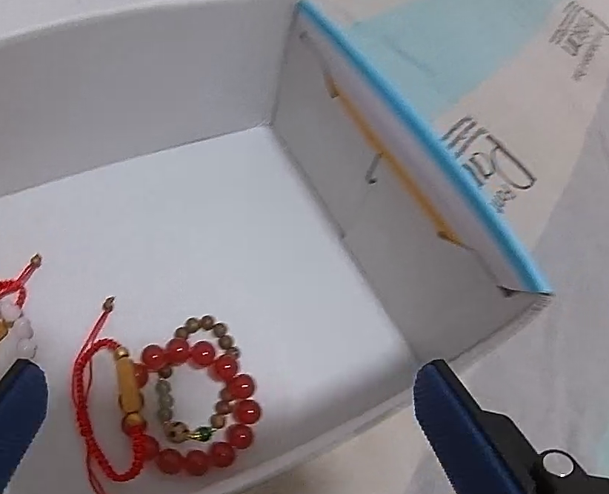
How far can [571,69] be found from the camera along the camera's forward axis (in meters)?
0.604

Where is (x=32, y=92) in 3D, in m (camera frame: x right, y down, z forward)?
(-0.153, -0.090, 0.218)

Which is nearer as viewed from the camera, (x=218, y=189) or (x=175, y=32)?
(x=175, y=32)

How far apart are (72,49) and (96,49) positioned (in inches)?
0.57

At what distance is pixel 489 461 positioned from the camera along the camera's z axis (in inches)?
3.05

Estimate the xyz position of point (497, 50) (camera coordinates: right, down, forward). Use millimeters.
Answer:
(277, -266, 553)

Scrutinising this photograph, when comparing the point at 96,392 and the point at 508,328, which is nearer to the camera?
the point at 508,328

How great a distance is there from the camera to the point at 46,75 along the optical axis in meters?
0.215

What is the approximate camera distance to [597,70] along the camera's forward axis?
2.037 feet

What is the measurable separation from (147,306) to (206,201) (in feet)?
0.281

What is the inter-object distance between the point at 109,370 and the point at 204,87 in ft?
0.626

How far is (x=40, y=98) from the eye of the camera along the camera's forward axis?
225 mm

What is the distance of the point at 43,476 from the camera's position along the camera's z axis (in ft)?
0.616

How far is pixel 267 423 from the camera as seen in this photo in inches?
9.34

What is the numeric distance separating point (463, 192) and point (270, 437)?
0.525ft

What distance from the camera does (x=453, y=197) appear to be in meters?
0.211

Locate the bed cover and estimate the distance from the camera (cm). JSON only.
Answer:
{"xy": [504, 172], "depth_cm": 41.9}

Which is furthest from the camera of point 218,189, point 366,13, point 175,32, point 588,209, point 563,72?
point 563,72
